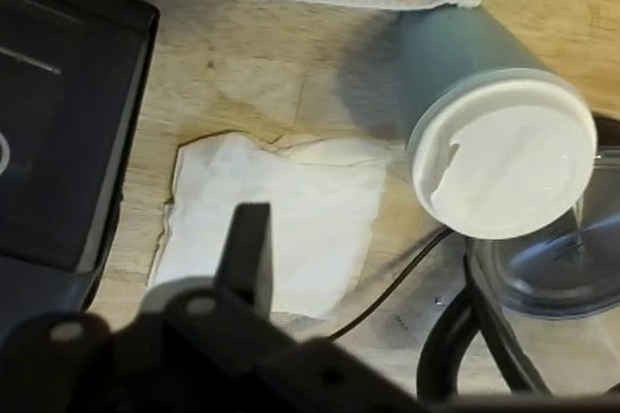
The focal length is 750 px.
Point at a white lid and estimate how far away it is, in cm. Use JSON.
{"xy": [505, 136], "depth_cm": 33.5}
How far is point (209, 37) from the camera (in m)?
0.452
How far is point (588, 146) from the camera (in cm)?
34.2
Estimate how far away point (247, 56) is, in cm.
46.2
